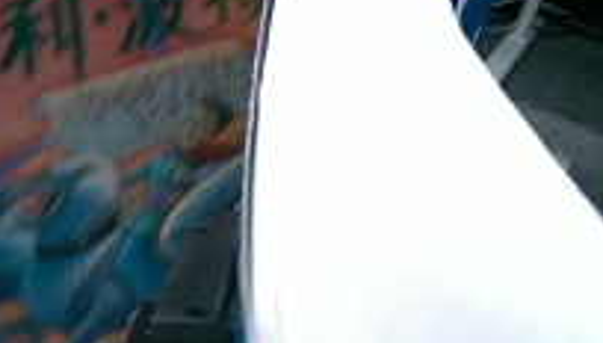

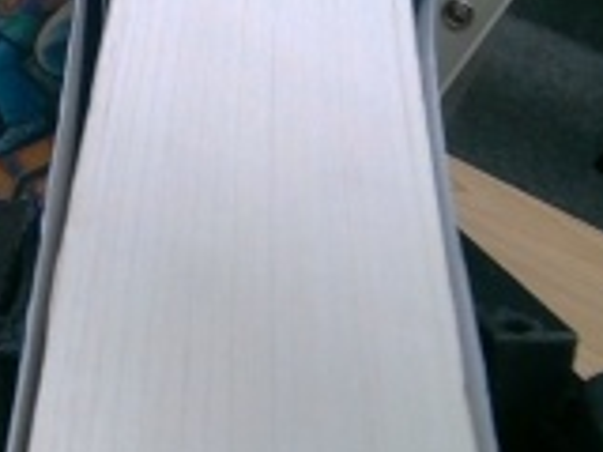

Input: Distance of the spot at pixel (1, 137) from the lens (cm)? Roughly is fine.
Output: 27 centimeters
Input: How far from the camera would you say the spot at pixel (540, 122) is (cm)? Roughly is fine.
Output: 154 centimeters
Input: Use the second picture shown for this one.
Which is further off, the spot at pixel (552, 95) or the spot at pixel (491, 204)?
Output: The spot at pixel (552, 95)
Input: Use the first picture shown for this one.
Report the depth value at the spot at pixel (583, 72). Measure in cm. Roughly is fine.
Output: 184 centimeters
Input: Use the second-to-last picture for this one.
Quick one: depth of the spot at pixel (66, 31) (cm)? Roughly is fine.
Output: 18 centimeters
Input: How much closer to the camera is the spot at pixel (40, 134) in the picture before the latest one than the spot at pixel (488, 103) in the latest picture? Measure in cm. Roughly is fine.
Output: 135 centimeters
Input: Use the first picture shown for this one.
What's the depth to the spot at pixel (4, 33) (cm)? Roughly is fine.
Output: 17 centimeters
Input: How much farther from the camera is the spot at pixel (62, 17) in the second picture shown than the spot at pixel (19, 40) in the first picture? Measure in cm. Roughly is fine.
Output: 9 centimeters
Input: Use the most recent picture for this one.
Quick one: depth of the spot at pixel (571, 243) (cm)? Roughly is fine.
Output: 43 centimeters
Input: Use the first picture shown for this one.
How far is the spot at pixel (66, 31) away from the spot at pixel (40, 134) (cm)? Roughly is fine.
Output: 3 centimeters
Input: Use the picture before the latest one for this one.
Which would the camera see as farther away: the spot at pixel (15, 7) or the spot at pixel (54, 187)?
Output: The spot at pixel (54, 187)
